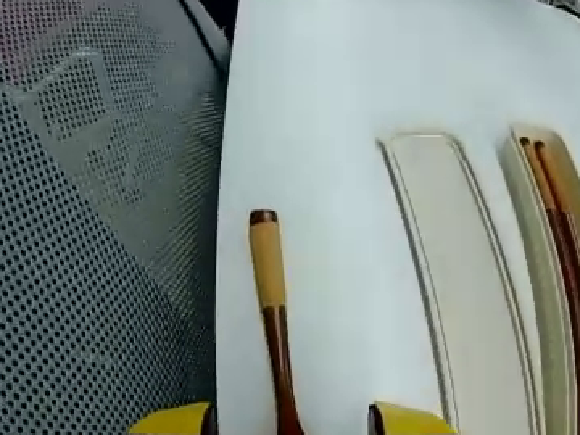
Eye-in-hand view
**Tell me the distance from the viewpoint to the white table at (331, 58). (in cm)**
Approximately 26.5 centimeters.

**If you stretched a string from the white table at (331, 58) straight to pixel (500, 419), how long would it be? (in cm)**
Best guess: 28.1 centimeters.

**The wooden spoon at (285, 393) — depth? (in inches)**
5.5 inches, roughly.

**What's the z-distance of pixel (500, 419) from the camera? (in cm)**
That's 12.6 centimeters.

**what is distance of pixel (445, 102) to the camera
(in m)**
Its depth is about 0.236 meters.

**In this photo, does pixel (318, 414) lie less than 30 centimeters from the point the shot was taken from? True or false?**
true

